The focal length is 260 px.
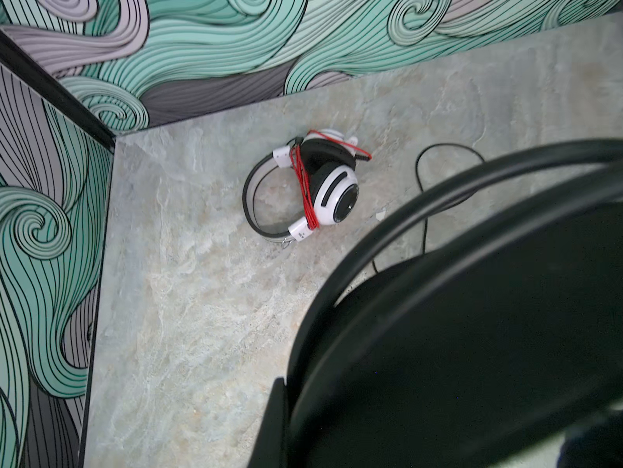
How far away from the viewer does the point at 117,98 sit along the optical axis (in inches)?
21.68

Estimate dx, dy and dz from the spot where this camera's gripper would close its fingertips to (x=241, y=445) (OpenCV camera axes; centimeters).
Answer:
(-10.1, 25.0, 29.4)

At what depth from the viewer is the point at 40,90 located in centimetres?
47.5

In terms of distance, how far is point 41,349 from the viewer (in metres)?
0.41

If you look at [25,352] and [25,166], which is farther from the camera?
[25,166]

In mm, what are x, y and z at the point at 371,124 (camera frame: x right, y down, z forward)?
(119, -208, 552)

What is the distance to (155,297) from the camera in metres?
0.47

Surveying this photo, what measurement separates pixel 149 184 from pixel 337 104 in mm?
440

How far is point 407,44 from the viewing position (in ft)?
1.89

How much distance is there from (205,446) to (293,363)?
17.25 inches

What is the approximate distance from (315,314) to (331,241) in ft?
1.31

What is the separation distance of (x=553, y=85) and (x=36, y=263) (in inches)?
39.37

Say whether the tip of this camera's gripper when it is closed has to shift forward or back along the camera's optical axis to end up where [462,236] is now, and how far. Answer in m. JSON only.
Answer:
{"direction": "back", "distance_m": 0.033}

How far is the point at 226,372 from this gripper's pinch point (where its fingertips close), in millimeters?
391

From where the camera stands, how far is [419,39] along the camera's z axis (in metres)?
0.57

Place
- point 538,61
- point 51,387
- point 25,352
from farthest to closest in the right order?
point 538,61
point 51,387
point 25,352

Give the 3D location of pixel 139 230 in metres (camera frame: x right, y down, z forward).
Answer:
(-0.358, -0.007, 0.519)

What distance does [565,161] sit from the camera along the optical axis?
7.4 cm

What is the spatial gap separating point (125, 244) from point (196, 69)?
0.37 m

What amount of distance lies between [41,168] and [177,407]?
484mm

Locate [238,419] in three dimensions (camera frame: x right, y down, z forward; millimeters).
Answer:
(-116, 273, 398)

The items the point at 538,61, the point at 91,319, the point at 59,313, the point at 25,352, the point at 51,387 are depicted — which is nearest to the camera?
the point at 25,352

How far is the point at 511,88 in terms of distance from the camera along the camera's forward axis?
0.55 meters

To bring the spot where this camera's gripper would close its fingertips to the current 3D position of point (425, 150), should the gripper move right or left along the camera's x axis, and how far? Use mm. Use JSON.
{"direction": "right", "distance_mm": 221}

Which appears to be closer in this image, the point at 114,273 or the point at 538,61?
the point at 114,273

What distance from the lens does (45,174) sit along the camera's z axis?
46.9cm

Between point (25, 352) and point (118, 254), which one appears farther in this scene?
point (118, 254)
